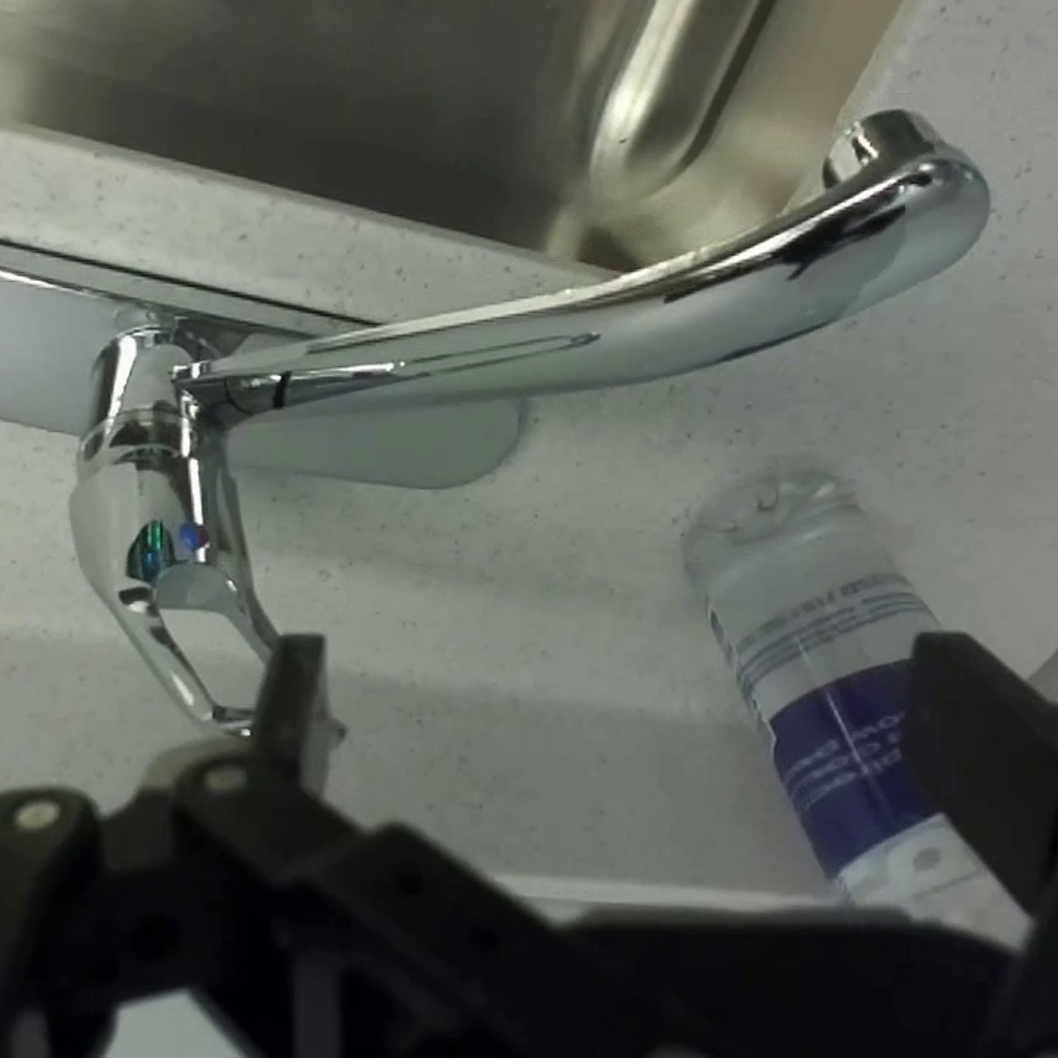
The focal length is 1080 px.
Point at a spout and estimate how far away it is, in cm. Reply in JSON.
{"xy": [748, 291], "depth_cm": 21.3}
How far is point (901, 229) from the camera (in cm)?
20.2
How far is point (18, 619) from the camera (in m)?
0.441
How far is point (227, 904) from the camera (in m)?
0.114
